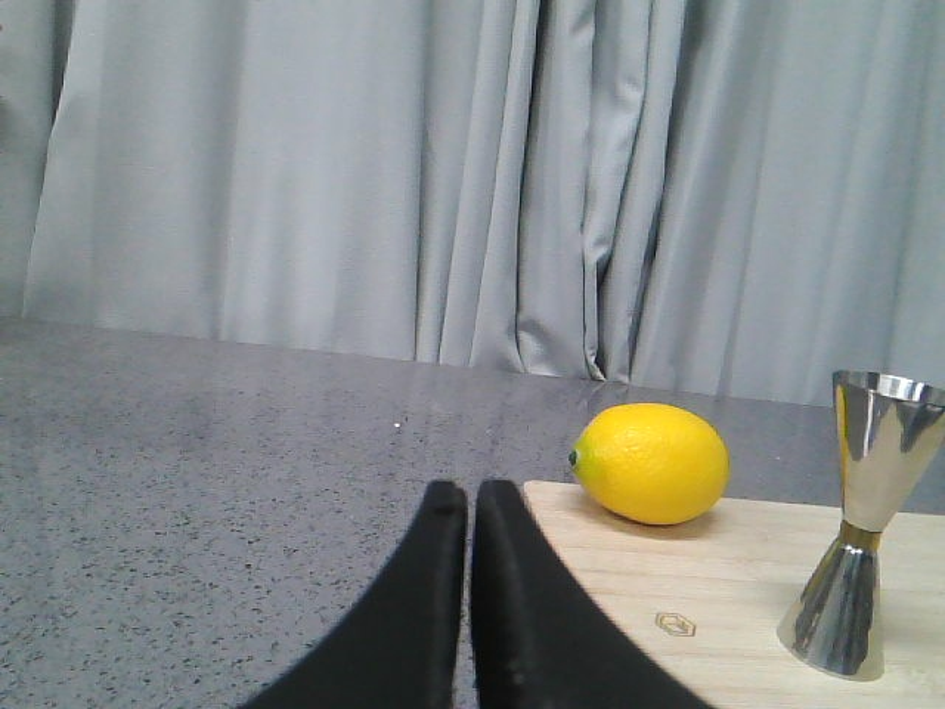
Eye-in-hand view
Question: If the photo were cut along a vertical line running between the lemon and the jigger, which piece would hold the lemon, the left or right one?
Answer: left

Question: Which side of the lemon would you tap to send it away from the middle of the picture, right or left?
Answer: left

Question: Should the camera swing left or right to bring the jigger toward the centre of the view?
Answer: right

